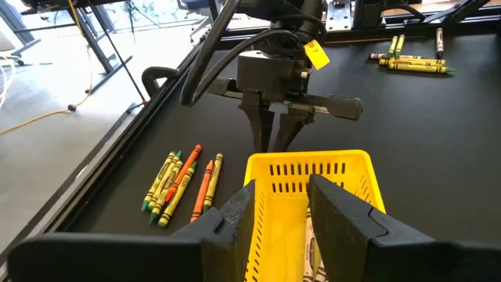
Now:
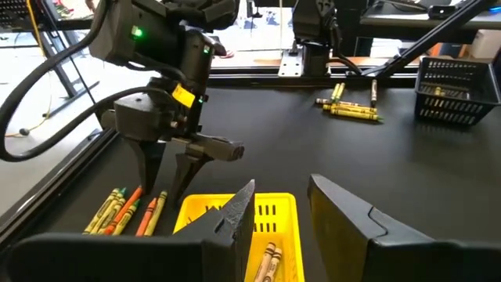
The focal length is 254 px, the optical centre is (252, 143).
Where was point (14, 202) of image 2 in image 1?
[70, 173]
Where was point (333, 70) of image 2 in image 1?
[388, 20]
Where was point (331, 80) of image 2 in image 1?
[387, 31]
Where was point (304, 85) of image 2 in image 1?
[356, 40]
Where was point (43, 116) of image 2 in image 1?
[86, 92]
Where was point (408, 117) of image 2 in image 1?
[484, 67]
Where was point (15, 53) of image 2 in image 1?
[56, 33]
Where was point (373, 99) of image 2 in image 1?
[440, 49]
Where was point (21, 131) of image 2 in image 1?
[69, 107]
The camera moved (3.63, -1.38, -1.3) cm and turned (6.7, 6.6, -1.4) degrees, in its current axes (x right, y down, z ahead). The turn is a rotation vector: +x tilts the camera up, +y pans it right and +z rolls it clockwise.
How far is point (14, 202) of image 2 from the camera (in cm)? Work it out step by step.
Match in image 1: (70, 173)
Lens distortion: small
Without the rotation = (70, 173) rotated by (-6.7, -6.6, 1.4) degrees = (16, 203)
Disparity in x = 16 - 14 = 2 px, too small to triangulate
Depth by eye: about 148.8 cm
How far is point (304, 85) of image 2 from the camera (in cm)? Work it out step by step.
Match in image 1: (356, 40)
Lens distortion: small
Without the rotation = (356, 40) rotated by (-6.7, -6.6, 1.4) degrees = (322, 78)
Disparity in x = 322 - 304 = 18 px
Pixels from centre = 322 - 252 = 70 px
Depth = (focal length * move right - pixels from centre * move ahead) / disparity = (254 * 3.63 - 70 * (-1.3)) / 18 = (922.02 - (-91)) / 18 = 1013.02 / 18 = 56.3 cm
